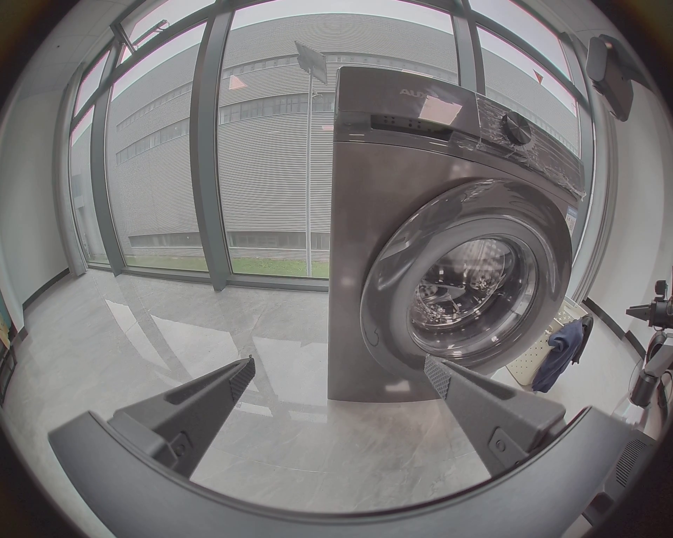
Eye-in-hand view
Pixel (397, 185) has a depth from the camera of ten inches.
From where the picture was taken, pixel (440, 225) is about nine inches away.
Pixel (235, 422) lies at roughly seventeen inches from the camera.
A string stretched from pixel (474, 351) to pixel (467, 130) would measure eighteen inches.
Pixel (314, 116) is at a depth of thirty inches.
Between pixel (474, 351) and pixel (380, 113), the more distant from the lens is pixel (474, 351).
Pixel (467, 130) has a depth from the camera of seven inches.
